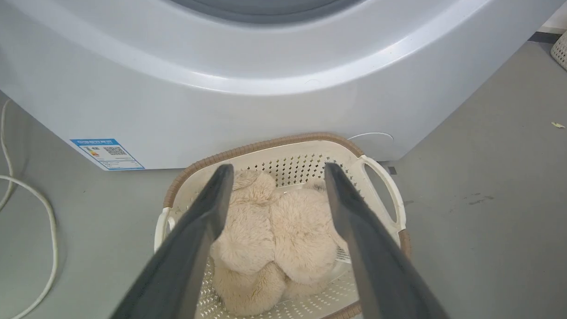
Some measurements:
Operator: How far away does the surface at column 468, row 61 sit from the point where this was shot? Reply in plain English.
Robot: Looking through the camera, the surface at column 468, row 61 is about 288 millimeters away.
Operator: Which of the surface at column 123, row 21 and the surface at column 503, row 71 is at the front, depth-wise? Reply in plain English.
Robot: Of the surface at column 123, row 21 and the surface at column 503, row 71, the lower depth value goes to the surface at column 123, row 21.
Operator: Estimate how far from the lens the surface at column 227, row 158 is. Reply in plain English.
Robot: The depth of the surface at column 227, row 158 is 360 millimeters.
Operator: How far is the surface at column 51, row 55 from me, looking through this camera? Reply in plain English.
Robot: The surface at column 51, row 55 is at a depth of 251 millimeters.
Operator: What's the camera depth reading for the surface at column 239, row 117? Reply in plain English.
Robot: Measured from the camera, the surface at column 239, row 117 is 349 millimeters away.
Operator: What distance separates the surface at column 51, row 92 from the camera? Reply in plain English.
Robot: From where the picture was taken, the surface at column 51, row 92 is about 292 millimeters away.
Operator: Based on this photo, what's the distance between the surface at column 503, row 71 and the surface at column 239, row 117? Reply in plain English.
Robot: The surface at column 503, row 71 and the surface at column 239, row 117 sit about 970 millimeters from each other.
